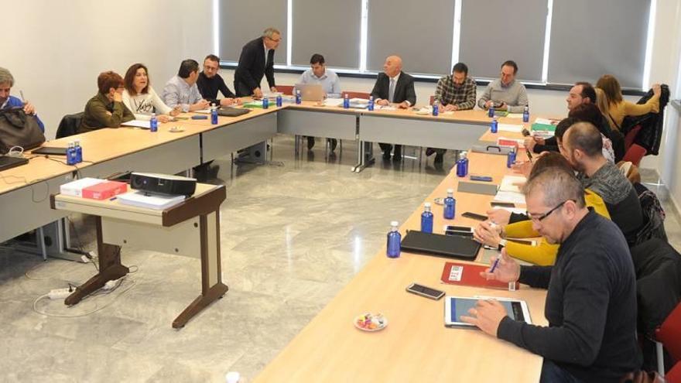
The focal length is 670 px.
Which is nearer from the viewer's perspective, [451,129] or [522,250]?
[522,250]

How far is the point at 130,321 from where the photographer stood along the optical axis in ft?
12.5

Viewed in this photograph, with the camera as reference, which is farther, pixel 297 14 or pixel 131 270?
pixel 297 14

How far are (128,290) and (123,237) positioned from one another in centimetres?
36

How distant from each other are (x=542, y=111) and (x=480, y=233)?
6.22m

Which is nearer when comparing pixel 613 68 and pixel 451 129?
pixel 451 129

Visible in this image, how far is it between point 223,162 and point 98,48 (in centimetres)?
201

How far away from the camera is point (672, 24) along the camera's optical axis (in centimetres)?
802

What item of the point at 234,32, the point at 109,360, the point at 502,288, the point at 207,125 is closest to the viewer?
the point at 502,288

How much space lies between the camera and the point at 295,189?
6797 millimetres

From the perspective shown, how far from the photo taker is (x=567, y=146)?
3.39 meters

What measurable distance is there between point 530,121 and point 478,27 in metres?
2.43

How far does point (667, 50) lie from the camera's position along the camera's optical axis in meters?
8.11

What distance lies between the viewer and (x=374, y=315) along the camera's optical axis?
2.36 meters

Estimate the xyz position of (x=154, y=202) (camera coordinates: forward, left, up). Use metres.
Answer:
(3.46, 0.96, -0.06)

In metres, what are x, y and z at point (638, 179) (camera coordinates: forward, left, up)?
(3.94, -1.76, 0.07)

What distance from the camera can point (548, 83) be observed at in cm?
884

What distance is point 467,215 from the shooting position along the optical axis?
11.8 feet

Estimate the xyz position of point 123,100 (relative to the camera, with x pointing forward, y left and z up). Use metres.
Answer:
(6.32, 2.06, 0.86)

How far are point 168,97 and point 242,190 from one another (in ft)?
4.44

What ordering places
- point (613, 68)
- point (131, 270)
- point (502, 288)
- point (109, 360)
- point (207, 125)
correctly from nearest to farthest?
point (502, 288) < point (109, 360) < point (131, 270) < point (207, 125) < point (613, 68)

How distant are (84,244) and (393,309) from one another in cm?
340

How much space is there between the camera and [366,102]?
780 centimetres
